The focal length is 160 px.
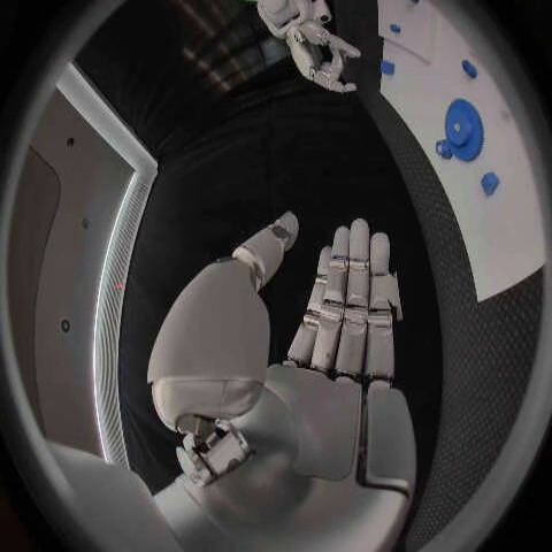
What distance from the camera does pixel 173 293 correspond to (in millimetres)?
720

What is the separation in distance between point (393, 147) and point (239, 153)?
0.845 metres

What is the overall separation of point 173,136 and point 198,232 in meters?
1.134

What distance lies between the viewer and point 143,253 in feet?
3.033

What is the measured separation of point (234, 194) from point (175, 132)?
1.134 meters

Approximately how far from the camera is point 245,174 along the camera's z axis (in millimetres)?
750

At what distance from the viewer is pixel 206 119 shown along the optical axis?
105.9 centimetres

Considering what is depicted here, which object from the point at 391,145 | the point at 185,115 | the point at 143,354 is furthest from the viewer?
the point at 185,115

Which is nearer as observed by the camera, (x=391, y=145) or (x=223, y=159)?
(x=391, y=145)

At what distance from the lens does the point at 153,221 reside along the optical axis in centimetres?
98.8

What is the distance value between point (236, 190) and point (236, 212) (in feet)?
0.392

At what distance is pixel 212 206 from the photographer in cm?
78.0

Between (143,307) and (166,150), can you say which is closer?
(143,307)

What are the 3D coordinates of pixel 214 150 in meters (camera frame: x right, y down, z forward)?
(-0.477, -0.751, 0.974)

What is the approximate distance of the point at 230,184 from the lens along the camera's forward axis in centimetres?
77.5

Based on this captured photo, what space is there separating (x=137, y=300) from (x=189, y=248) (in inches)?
22.02

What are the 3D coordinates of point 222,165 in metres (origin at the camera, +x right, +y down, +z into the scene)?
(-0.354, -0.563, 0.867)

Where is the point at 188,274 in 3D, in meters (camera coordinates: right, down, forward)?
(-0.453, -0.007, 0.713)

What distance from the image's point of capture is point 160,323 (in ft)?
2.315

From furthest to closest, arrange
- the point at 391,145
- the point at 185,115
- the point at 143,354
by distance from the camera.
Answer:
the point at 185,115, the point at 143,354, the point at 391,145

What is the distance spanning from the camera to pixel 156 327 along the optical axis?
0.707 m

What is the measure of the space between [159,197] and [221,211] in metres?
0.862
